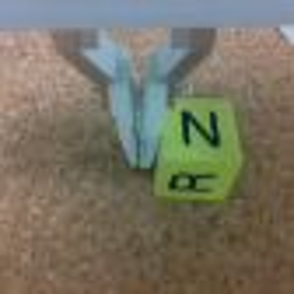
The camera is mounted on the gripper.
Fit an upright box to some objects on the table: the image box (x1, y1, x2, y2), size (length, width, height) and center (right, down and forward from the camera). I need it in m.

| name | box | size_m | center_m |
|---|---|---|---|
| yellow letter cube | [154, 98, 242, 200] | [0.038, 0.037, 0.033] | [0.024, 0.002, 0.175] |

